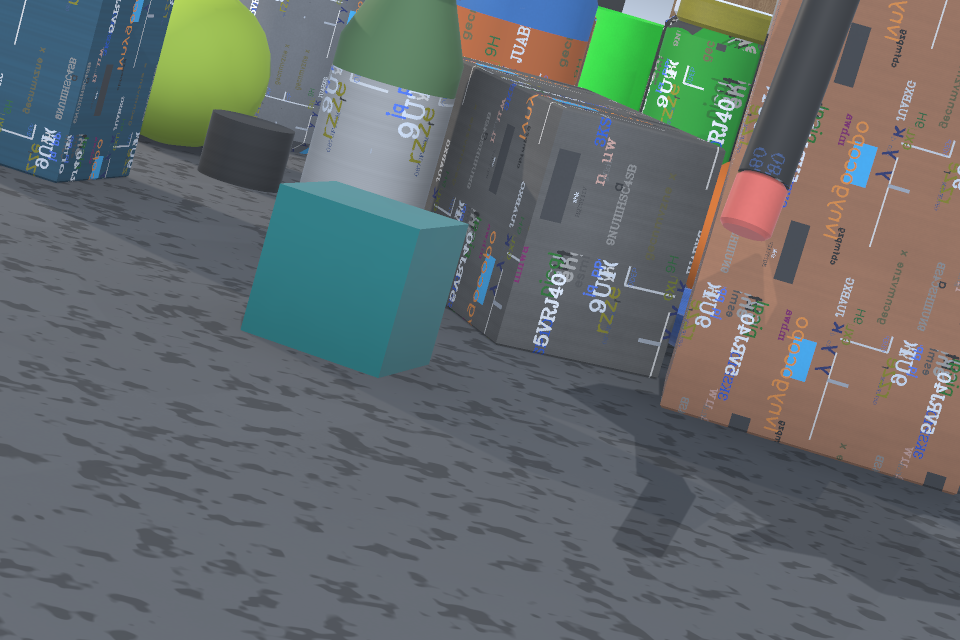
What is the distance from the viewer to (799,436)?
0.76 m

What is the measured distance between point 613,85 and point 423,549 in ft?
3.10

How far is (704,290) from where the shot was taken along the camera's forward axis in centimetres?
75.2

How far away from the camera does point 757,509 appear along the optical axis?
649 mm

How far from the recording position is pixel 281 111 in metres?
1.14

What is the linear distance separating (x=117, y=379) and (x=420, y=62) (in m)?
0.27

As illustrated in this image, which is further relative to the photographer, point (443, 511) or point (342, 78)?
point (342, 78)

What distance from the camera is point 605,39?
4.692ft

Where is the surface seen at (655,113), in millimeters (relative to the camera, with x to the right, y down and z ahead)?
(91, -107, 1255)

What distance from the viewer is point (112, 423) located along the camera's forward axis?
1.784 ft

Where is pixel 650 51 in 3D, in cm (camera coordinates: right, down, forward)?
(10.1, -16.0, 143.6)

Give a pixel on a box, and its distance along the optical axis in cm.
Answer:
(570, 218), 78.3 cm

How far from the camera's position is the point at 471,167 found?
837mm

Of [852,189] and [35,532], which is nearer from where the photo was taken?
[35,532]

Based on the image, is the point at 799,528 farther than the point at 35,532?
Yes

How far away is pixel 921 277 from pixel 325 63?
0.46m

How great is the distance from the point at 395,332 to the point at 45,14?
24.2 centimetres

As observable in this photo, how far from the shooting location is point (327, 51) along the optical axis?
1141 mm
